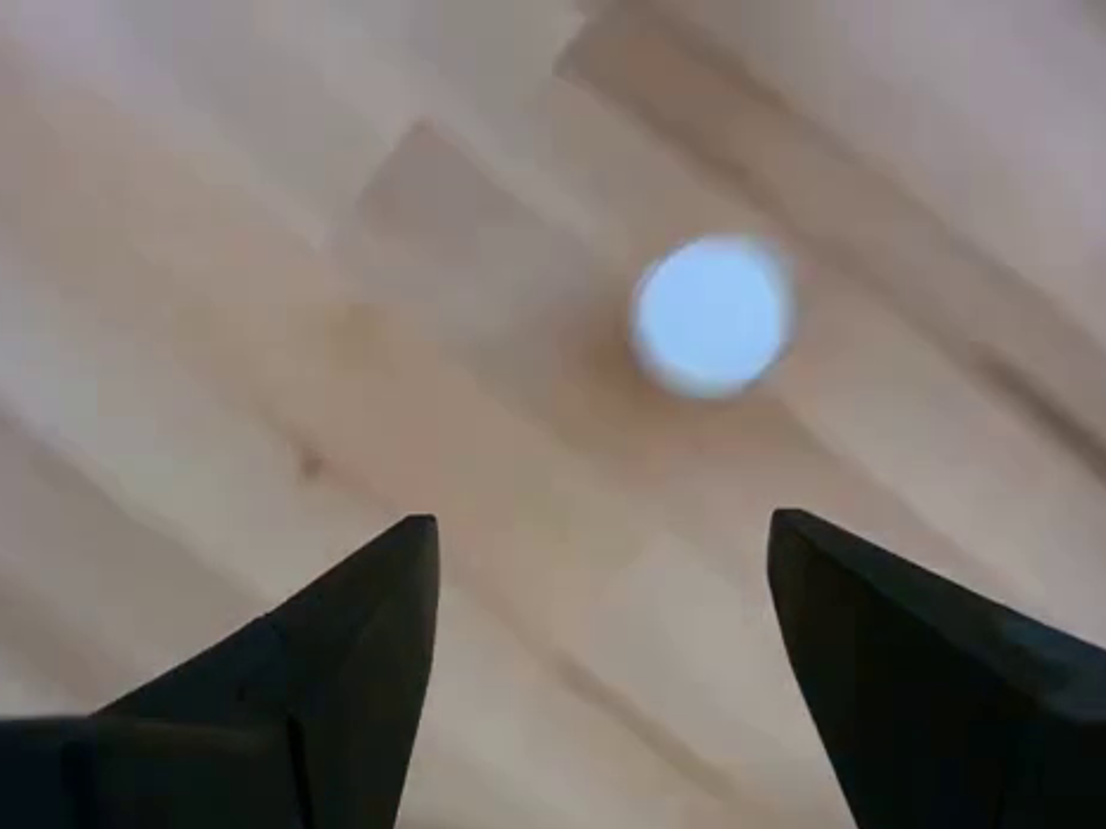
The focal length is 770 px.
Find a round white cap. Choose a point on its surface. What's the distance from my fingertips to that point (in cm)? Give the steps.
Where the fingertips would meet: pixel (620, 553), depth ≈ 10.9 cm
Round white cap: pixel (716, 313), depth ≈ 13.6 cm
Forward = object depth - fingertip depth = 13.6 - 10.9 = 2.7 cm
Right of the fingertips ≈ 2.0 cm
Down from the fingertips ≈ -3.8 cm
Straight-line distance = √(forward² + right² + down²) = √(2.7² + 2.0² + (-3.8)²) = 5.1 cm
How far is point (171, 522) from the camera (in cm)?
22.5
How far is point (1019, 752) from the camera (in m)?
0.060
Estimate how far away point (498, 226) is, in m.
0.196
